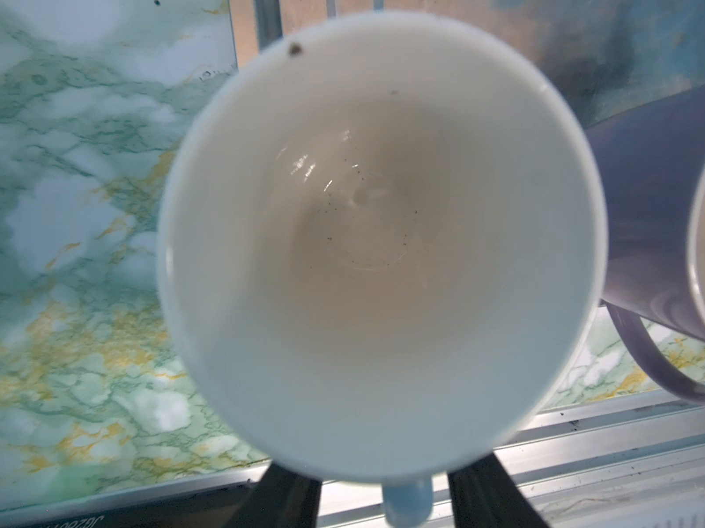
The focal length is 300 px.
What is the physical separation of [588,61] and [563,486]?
0.254m

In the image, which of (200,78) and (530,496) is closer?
(200,78)

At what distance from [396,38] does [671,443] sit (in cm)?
31.3

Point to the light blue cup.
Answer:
[378,251]

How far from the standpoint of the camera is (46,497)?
0.181 metres

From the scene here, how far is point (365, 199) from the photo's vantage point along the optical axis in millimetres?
145

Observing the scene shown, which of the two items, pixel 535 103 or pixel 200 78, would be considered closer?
pixel 535 103

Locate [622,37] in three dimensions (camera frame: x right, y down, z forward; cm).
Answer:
(14.7, -11.6, 13.9)

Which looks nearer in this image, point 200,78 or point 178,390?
point 200,78

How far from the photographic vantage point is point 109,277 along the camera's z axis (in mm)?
158

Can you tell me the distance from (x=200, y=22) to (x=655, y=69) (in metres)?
0.239

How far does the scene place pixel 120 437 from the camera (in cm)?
17.5

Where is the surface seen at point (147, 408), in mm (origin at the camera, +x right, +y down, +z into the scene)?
(-105, 70, 173)

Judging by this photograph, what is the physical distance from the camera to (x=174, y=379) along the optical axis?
0.170m

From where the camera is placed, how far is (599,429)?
0.193m

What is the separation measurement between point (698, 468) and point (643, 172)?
26.3cm

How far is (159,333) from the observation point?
164mm

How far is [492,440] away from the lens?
0.202ft
